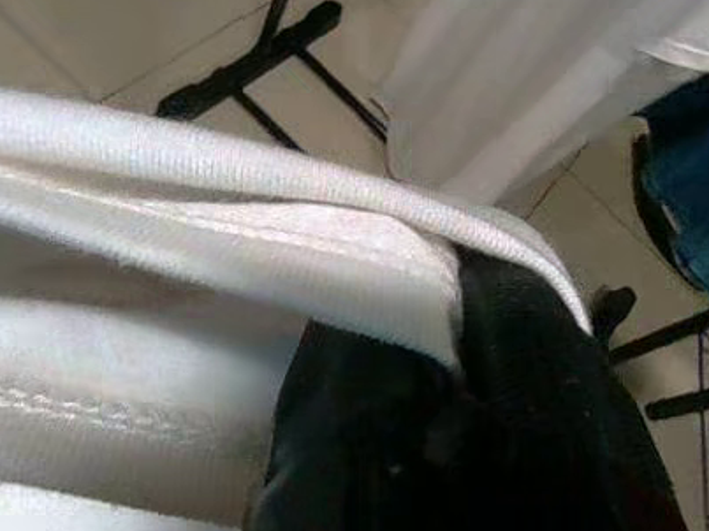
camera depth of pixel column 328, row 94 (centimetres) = 107.3
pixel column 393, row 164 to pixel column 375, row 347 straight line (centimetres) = 97.7
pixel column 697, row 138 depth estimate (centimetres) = 60.4
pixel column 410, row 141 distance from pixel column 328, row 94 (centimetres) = 18.7
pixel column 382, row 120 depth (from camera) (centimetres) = 108.8
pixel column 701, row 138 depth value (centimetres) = 59.9
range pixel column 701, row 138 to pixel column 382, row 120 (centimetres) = 56.6
